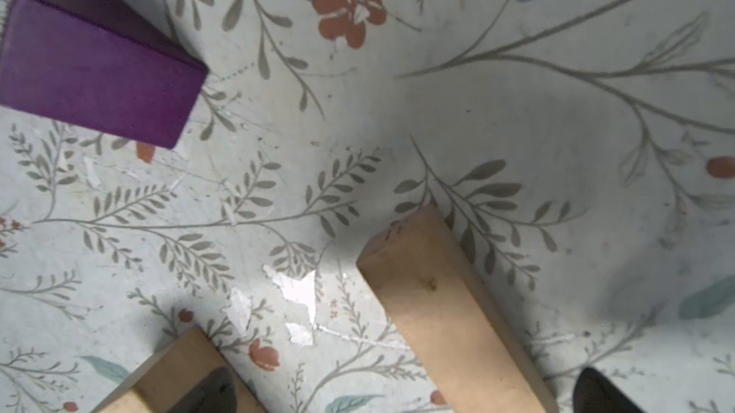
what in-plane offset gets the end effector aligned with the purple block in the wrist cam view
(in millimeters)
81 millimetres to the left and 68 millimetres up
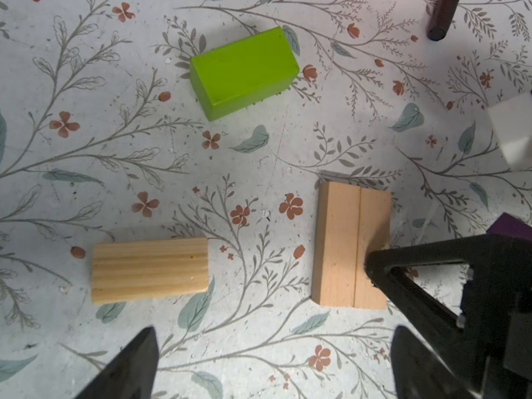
what in-plane offset gets the end effector aligned with the lime-green block at (248, 69) in the wrist cam view
(in millimeters)
13 millimetres to the left and 63 millimetres up
